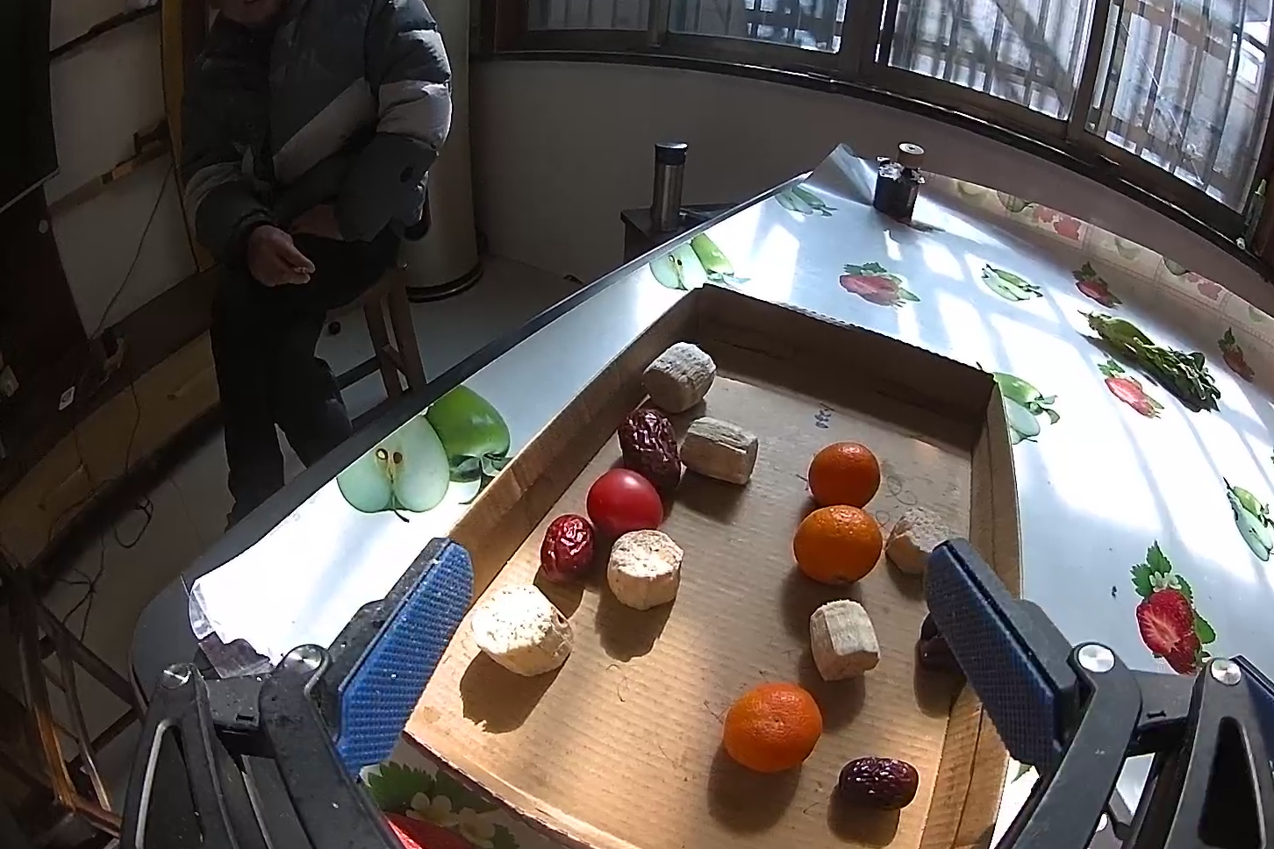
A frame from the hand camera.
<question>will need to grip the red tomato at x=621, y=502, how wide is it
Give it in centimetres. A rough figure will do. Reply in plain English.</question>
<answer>The breadth of the red tomato at x=621, y=502 is about 3 cm.</answer>
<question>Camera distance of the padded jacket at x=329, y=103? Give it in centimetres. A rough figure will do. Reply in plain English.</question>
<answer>The padded jacket at x=329, y=103 appears at a camera distance of 64 cm.</answer>
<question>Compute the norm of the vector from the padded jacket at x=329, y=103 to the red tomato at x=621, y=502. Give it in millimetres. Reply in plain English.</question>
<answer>Measured in 3D, the distance from the padded jacket at x=329, y=103 to the red tomato at x=621, y=502 is 877 mm.</answer>
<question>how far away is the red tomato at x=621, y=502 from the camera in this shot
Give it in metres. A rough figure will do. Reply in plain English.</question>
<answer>The camera is separated from the red tomato at x=621, y=502 by 0.21 m.</answer>
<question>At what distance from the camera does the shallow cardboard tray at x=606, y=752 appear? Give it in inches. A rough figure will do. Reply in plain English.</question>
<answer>The estimated depth of the shallow cardboard tray at x=606, y=752 from the camera is 6 in.</answer>
